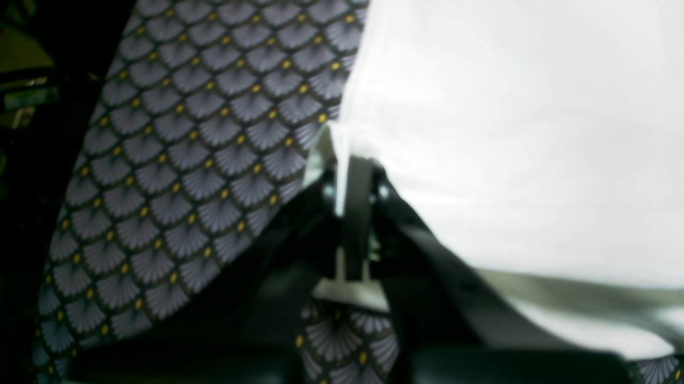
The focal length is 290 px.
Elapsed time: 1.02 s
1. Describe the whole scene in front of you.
A large piece of white fabric lies over a dark surface with a repeating fan-like pattern. Your dark gripper reaches in from the bottom of the view and is at the edge of the fabric. The upper left corner is dark and cluttered.
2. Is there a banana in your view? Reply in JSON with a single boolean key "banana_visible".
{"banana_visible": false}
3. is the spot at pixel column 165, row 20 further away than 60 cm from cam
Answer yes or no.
no
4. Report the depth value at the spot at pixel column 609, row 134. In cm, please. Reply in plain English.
It's 16.5 cm away.
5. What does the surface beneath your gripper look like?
Dark, with a repeating fan-shaped pattern
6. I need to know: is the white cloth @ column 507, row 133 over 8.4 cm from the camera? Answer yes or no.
yes
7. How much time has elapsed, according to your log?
The elapsed time is 1.02 s.
